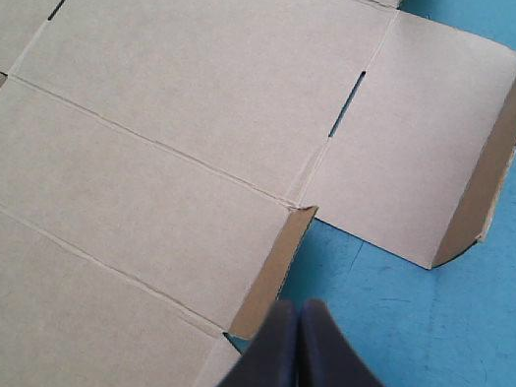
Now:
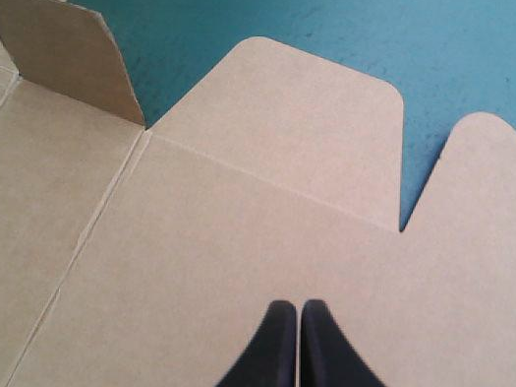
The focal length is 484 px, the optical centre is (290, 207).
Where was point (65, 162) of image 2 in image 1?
[69, 159]
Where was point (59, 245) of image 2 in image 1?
[73, 225]
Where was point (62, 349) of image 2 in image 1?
[87, 307]
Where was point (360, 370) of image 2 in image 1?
on the gripper
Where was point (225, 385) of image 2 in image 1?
on the gripper
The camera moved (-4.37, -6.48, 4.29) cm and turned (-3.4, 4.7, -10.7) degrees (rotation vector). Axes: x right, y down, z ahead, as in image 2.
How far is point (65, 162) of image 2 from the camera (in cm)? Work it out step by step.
Same point in image 1: (69, 159)
Lens distortion: small
Without the rotation = (69, 159) rotated by (3.4, -4.7, 10.7) degrees = (33, 81)
Parallax in y = 81 − 162 = -81 px
Pixels from centre = 81 − 207 = -126 px
Depth = (focal length × move down − pixels from centre × move ahead) ÷ parallax = (484 × (-6.48) − (-126) × 4.29) ÷ (-81) = (-3136.32 − (-540.54)) ÷ (-81) = -2595.78 ÷ (-81) = 32.0 cm
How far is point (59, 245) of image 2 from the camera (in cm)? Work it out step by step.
Same point in image 1: (73, 225)
Lens distortion: small
Without the rotation = (73, 225) rotated by (3.4, -4.7, 10.7) degrees = (26, 150)
Parallax in y = 150 − 245 = -95 px
Pixels from centre = 150 − 207 = -57 px
Depth = (focal length × move down − pixels from centre × move ahead) ÷ parallax = (484 × (-6.48) − (-57) × 4.29) ÷ (-95) = (-3136.32 − (-244.53)) ÷ (-95) = -2891.79 ÷ (-95) = 30.4 cm
